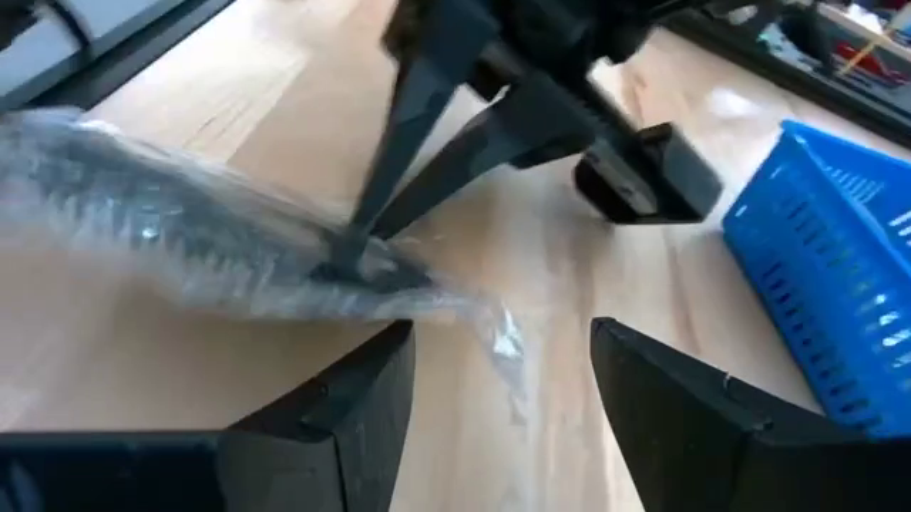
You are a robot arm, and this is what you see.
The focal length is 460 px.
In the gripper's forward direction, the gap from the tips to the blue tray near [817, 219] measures 3.4 inches.
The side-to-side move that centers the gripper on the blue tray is 5.4 inches to the right.
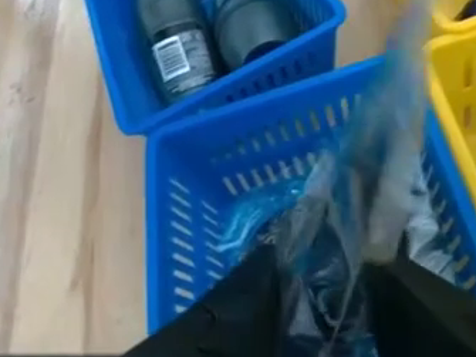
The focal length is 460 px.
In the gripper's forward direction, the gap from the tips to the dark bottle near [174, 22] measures 6.9 inches.
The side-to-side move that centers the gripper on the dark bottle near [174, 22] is 2.7 inches to the left.
